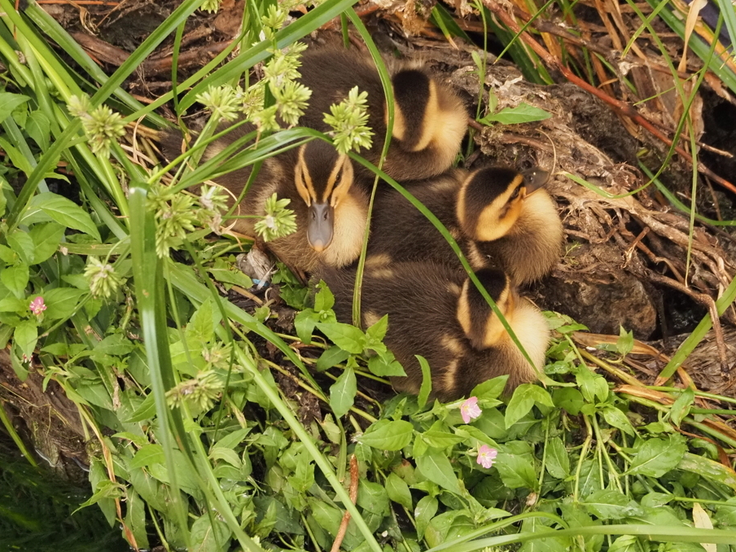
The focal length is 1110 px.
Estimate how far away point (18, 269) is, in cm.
59.4
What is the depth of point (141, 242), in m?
0.452
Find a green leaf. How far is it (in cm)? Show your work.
Location: (60, 213)
Endpoints: (30, 201), (96, 226)
Span in pixels = √((96 - 30)² + (226 - 201)²) = 71 px
Physical span ≈ 3.8 cm
Distance from the camera = focal length · physical span / span in pixels = 1110 · 3.8 / 71 = 59.4 cm
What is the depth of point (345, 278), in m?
0.668
